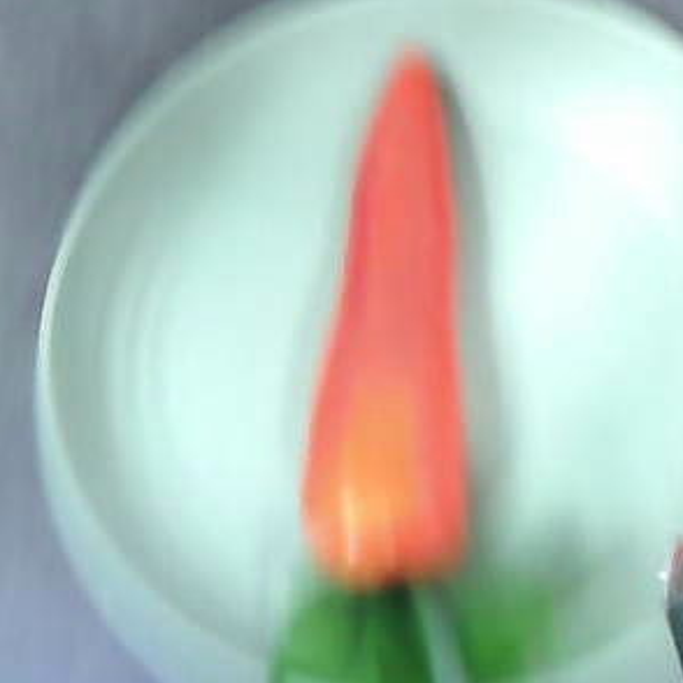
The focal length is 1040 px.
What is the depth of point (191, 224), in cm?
30.2
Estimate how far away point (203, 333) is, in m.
0.30
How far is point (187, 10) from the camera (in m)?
0.31
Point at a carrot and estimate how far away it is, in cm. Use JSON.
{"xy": [389, 465], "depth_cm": 23.8}
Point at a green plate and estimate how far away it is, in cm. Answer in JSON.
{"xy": [660, 338], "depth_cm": 26.6}
